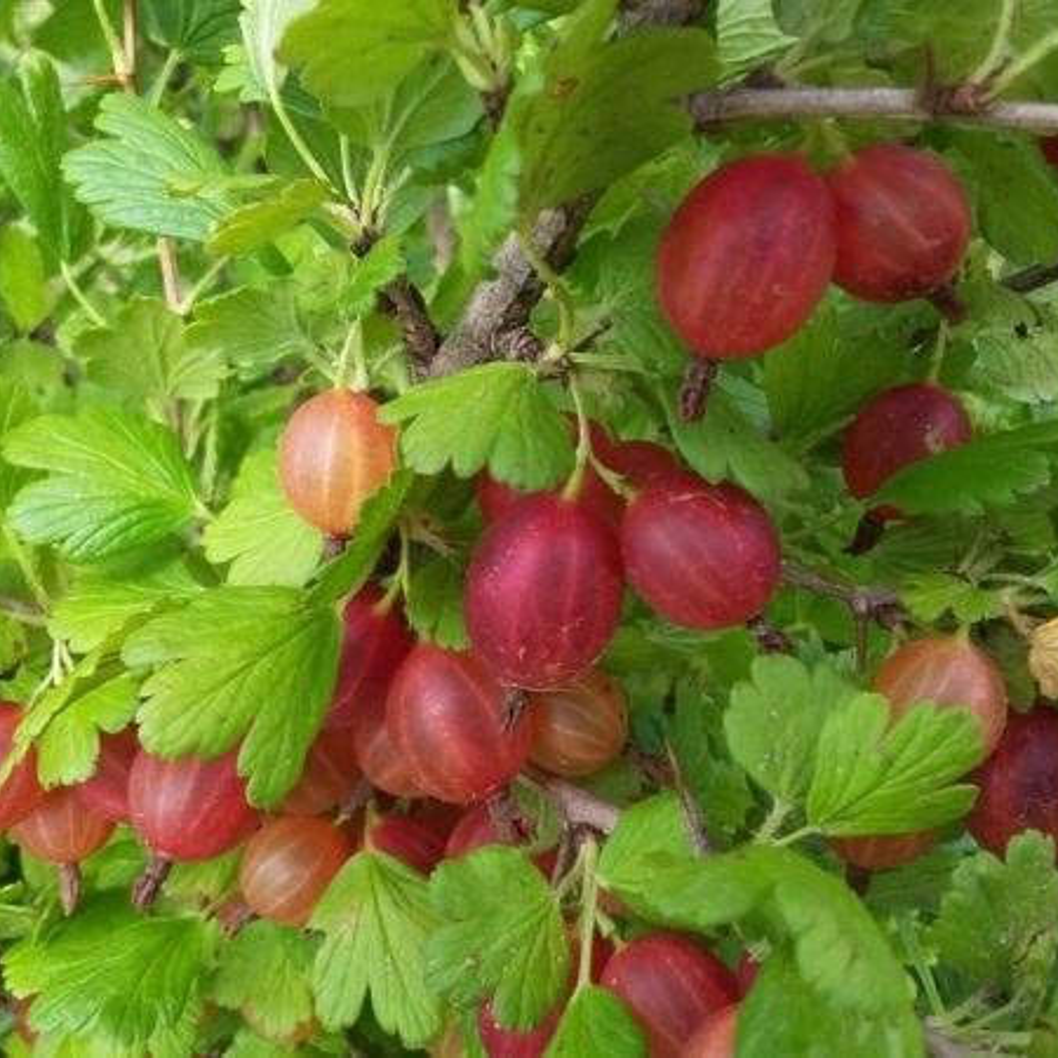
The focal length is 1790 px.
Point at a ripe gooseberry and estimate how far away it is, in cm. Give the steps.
Location: (744, 262)
Endpoints: (680, 412), (795, 156)
Size in pixels = sqrt((795 - 680)^2 + (412 - 156)^2) = 281 px
True size: about 2.5 cm
Depth = focal length * true size / size in pixels = 1790 * 2.5 / 281 = 15.9 cm
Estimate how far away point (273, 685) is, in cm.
18.6
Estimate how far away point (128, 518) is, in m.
0.21
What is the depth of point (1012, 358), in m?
0.21
